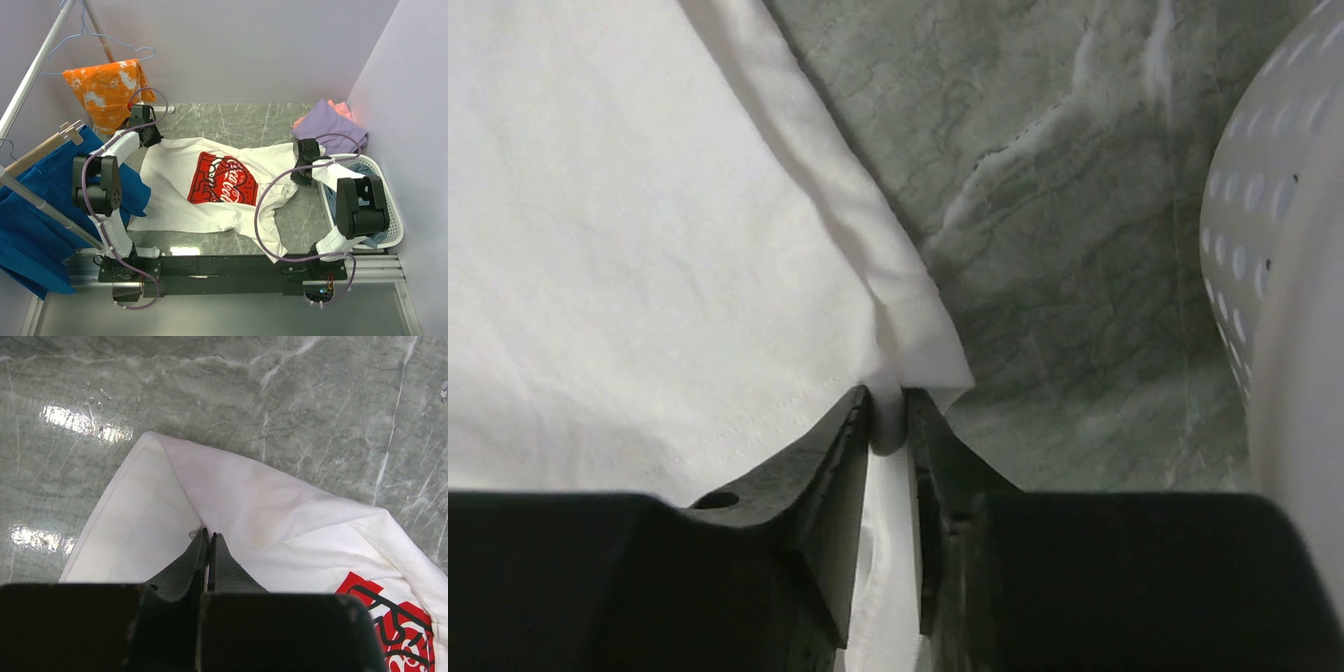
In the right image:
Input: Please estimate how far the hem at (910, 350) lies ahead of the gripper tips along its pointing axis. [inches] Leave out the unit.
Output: 0.3
